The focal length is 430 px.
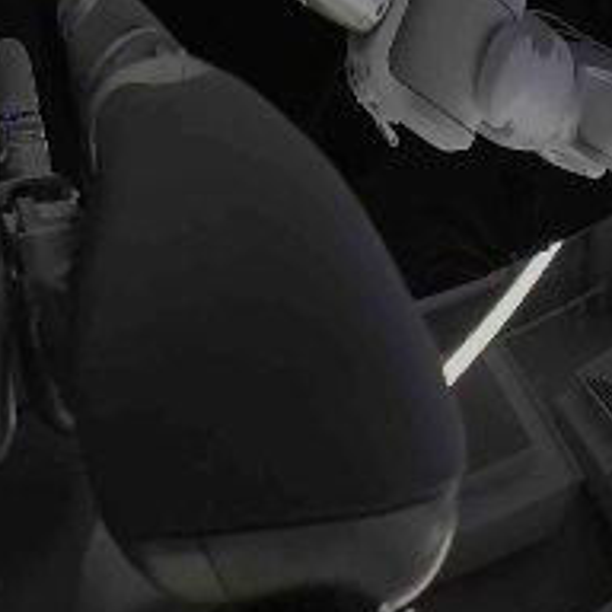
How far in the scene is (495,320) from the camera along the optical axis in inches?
81.52

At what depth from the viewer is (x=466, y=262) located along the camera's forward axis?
147.8cm

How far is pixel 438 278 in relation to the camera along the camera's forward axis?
1459mm

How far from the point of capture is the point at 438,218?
132.4cm

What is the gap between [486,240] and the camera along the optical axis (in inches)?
57.63

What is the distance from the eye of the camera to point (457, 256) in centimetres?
144.3

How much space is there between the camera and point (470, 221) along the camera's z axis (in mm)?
1387
